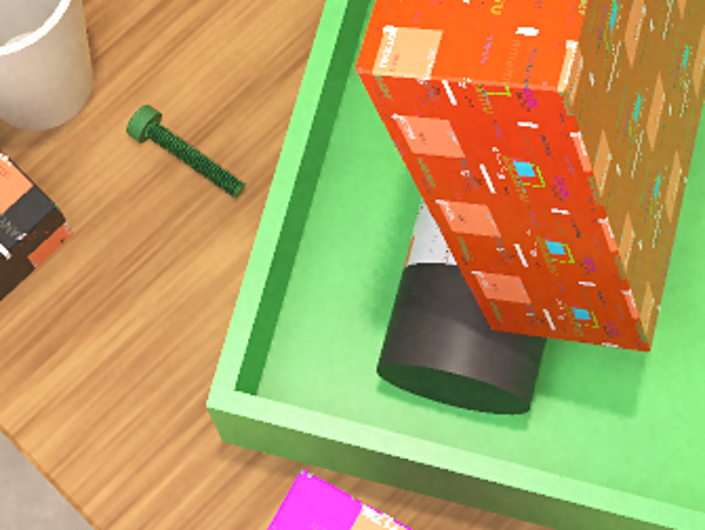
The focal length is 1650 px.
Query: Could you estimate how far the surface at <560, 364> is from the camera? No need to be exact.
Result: 66 cm
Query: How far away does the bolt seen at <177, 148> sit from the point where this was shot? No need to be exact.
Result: 67 cm
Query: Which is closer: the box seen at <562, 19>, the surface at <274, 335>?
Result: The box seen at <562, 19>
